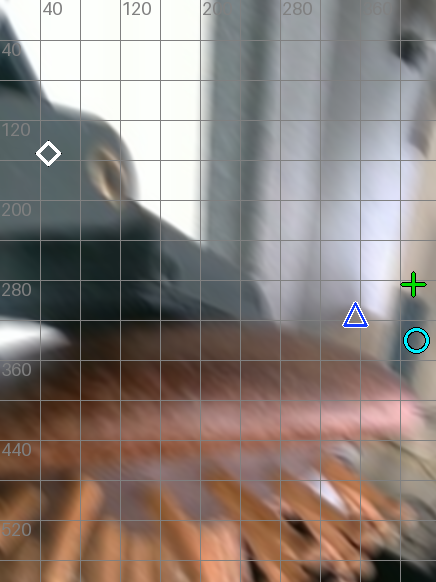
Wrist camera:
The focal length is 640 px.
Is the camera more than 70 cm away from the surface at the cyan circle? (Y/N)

Y

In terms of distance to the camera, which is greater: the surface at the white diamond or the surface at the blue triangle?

From the camera's viewpoint, the farther of the surface at the white diamond and the surface at the blue triangle is the surface at the blue triangle.

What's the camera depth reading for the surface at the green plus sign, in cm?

The distance between the lens and the surface at the green plus sign is 136.8 cm.

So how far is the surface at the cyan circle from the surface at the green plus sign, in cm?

The segment joining the surface at the cyan circle and the surface at the green plus sign has a length of 12.4 cm.

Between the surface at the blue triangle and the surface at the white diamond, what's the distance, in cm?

The 3D distance between the surface at the blue triangle and the surface at the white diamond comes to 203.4 cm.

